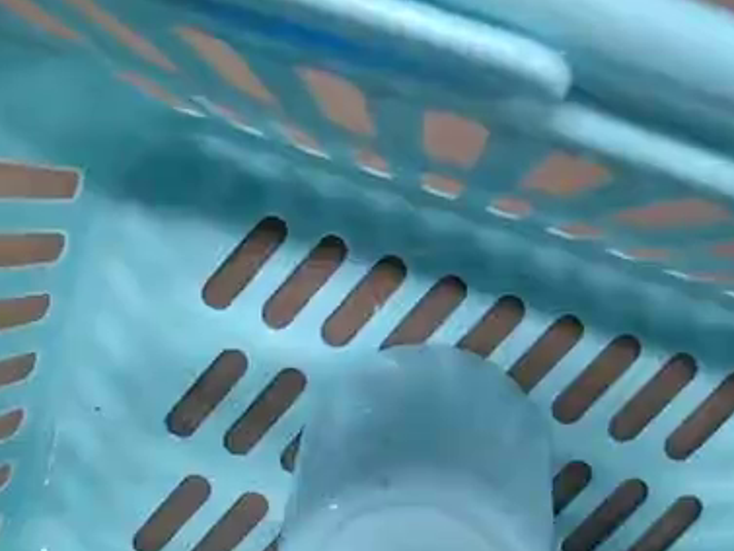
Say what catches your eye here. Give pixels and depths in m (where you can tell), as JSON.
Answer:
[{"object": "cup", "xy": [411, 528]}, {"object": "basket", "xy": [396, 45], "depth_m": 0.077}]

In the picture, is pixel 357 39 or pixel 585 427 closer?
pixel 357 39

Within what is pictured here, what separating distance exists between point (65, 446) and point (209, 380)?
0.163 feet

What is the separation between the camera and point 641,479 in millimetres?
220

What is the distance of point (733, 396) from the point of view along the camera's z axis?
215mm

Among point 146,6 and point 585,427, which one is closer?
point 146,6

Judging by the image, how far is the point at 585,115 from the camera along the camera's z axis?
0.081m

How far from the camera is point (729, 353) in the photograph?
213mm

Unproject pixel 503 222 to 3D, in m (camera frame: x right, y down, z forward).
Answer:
(0.039, -0.015, 0.216)

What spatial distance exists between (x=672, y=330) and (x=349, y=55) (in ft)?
0.540

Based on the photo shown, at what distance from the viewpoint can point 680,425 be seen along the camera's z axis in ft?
0.714

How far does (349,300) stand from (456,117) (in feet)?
0.428

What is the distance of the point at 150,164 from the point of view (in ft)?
0.733

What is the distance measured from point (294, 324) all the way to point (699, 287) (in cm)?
11.9

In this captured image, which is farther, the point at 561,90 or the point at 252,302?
the point at 252,302

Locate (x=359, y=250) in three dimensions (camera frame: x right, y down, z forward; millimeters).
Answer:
(-2, -7, 222)

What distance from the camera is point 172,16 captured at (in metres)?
0.094

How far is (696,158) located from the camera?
8.2cm
